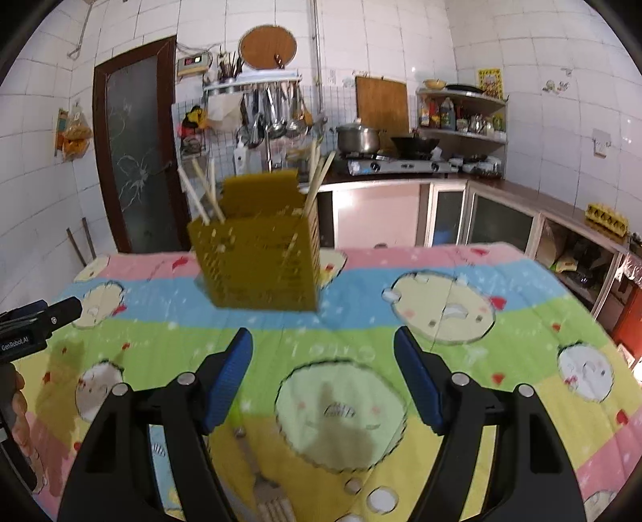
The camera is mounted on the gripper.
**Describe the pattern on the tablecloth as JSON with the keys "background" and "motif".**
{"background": "multicoloured pastel stripes", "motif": "round cartoon faces"}

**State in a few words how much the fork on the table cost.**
Can't tell from the photo.

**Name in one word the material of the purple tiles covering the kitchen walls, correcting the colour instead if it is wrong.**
White

**From the camera, how far is the yellow perforated utensil caddy at x=261, y=269?**
290 millimeters

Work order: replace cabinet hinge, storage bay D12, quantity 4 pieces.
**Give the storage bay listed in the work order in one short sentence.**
The storage bay is D12.

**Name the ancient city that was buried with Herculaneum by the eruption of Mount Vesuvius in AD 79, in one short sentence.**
The city was Pompeii.

